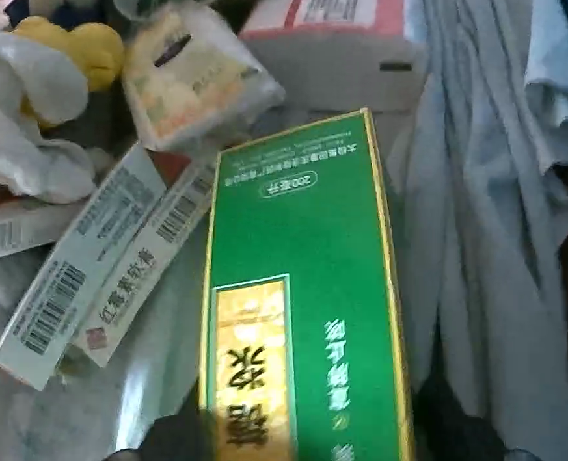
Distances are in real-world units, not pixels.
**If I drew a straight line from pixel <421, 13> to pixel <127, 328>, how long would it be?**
19.6 centimeters

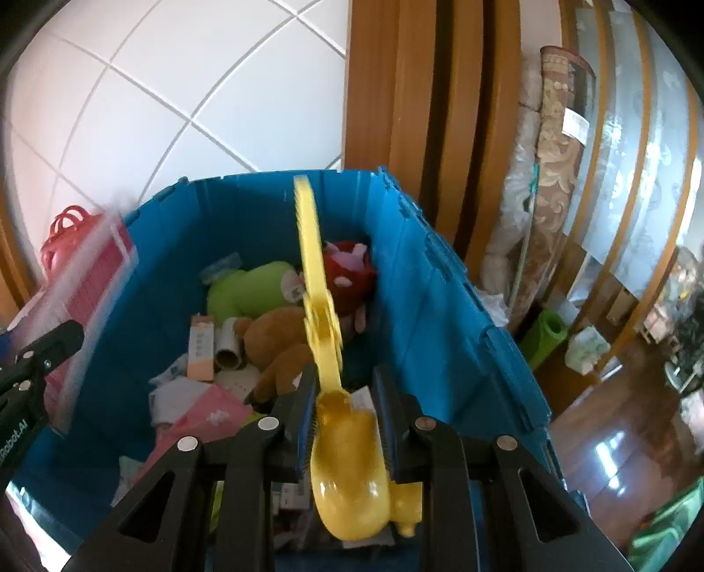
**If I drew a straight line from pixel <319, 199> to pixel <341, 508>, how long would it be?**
48.5 centimeters

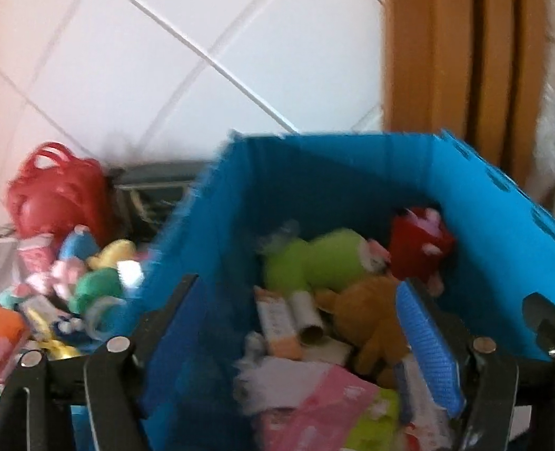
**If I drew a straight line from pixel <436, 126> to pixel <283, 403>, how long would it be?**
68.0 centimeters

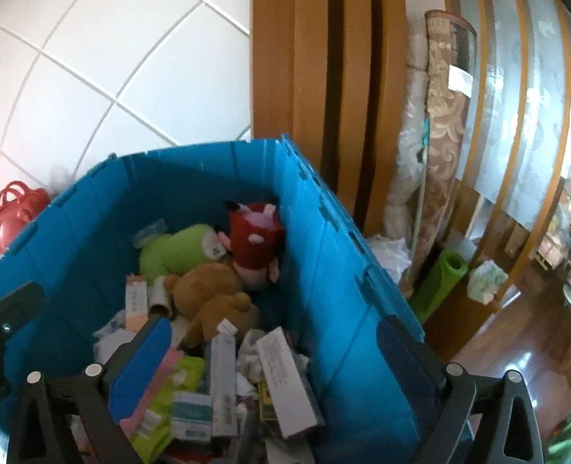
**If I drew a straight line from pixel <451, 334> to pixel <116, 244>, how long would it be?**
135.7 centimeters

